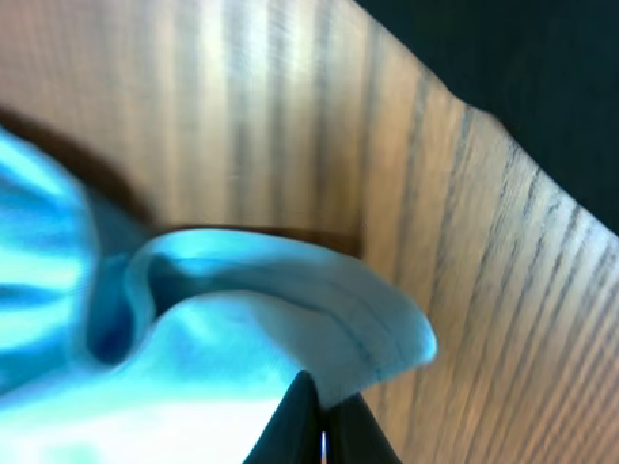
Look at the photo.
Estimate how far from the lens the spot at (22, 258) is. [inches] Maybe 4.1 inches.
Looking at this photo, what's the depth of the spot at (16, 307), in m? Roughly 0.110 meters from the viewpoint.
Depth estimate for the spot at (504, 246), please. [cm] 10.2 centimeters, roughly.
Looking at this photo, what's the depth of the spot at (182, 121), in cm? Estimated at 10.1 centimeters.
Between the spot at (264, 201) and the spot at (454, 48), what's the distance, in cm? The distance is about 5.3 centimeters.
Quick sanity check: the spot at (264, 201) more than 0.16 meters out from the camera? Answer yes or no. No
